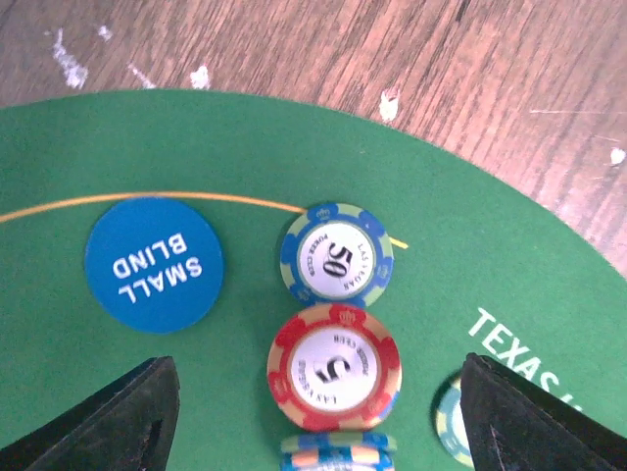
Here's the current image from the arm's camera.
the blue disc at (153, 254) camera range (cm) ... 13.4
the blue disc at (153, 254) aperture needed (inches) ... 1.9
